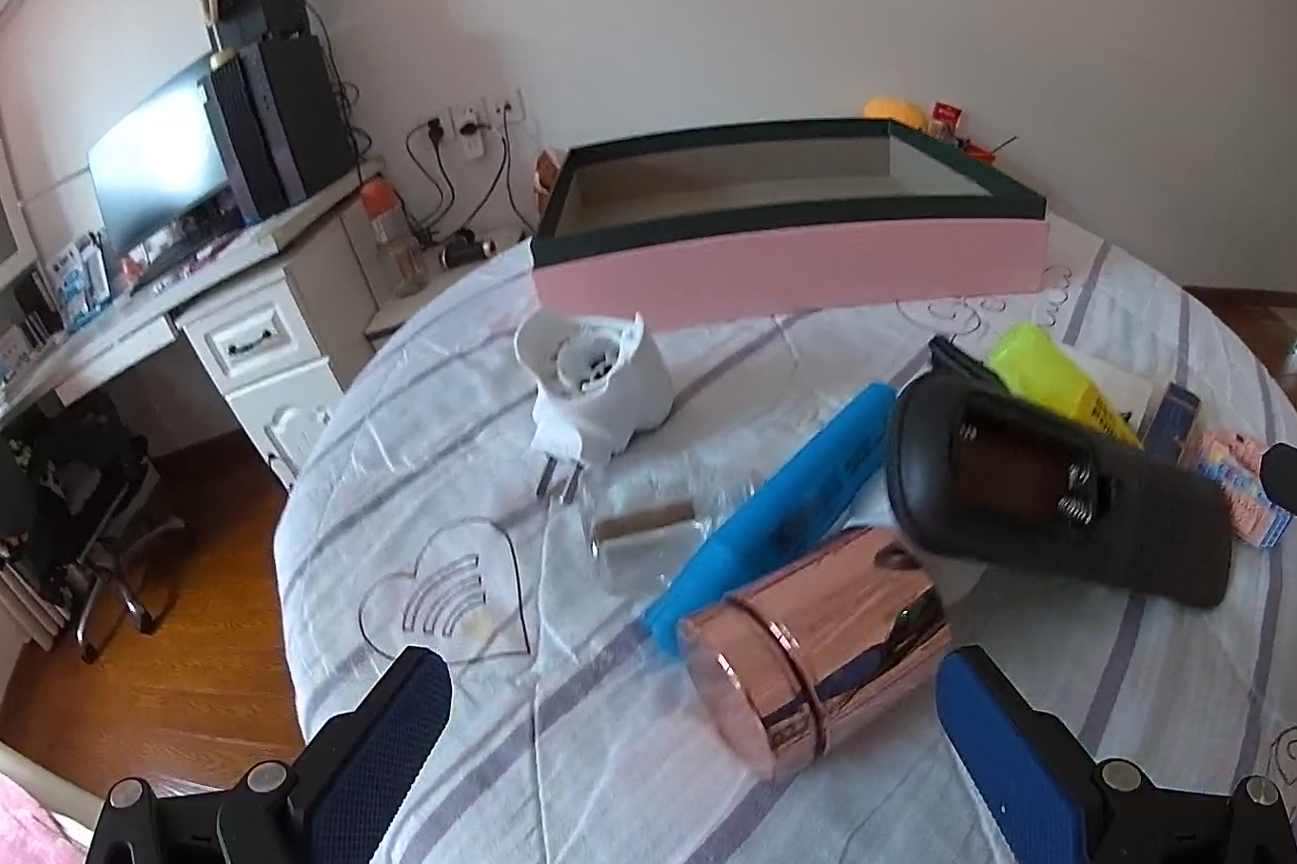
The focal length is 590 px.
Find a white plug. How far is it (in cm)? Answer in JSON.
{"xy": [599, 392], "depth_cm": 20.3}
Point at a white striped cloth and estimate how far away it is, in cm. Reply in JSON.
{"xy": [702, 854], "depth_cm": 11.9}
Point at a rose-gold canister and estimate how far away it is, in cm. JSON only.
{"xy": [811, 650], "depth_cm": 11.7}
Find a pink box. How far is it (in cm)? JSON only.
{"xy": [787, 273], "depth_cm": 27.8}
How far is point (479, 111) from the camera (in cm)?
110.0
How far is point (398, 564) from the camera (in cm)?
19.8
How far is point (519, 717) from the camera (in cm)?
15.1
